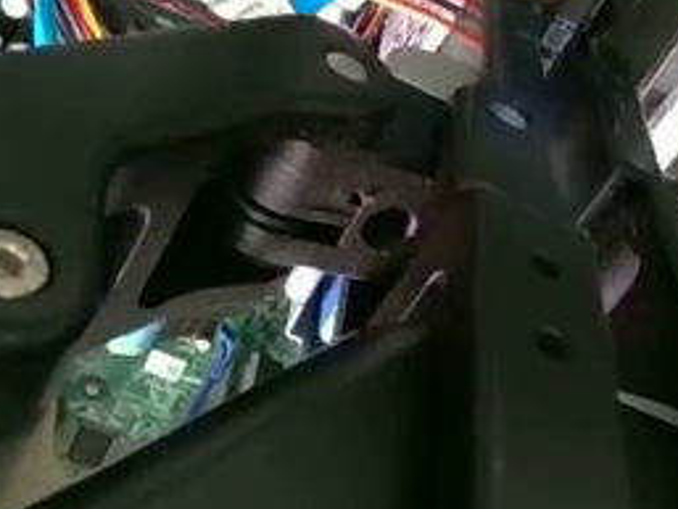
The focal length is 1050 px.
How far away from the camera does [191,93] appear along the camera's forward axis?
98 mm

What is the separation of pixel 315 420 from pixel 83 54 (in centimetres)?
4.1

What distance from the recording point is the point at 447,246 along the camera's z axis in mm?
99

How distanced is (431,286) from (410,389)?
15 mm

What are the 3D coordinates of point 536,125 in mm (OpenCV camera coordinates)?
(24, -16, 124)

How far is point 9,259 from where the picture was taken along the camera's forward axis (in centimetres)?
7.5

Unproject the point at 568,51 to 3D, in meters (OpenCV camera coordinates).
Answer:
(0.032, -0.029, 0.144)

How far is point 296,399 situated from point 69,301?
18 millimetres

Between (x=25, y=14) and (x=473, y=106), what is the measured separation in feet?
0.715

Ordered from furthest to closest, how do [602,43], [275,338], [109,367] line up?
[109,367] → [275,338] → [602,43]

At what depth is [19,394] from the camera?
0.242ft

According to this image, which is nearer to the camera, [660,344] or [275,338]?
[660,344]

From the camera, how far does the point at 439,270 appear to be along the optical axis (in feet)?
0.322

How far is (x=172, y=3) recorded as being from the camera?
1.034 feet

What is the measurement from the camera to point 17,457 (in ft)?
0.248

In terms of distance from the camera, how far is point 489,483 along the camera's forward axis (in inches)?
2.75

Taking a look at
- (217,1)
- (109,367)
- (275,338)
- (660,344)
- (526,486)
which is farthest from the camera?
(109,367)

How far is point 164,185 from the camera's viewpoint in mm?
96

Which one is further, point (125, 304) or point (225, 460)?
point (125, 304)

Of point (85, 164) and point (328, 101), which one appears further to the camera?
point (328, 101)

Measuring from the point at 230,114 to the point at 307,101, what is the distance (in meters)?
0.011

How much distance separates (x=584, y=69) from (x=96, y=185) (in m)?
0.079

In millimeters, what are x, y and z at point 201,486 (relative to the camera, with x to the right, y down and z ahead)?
(-9, 15, 71)
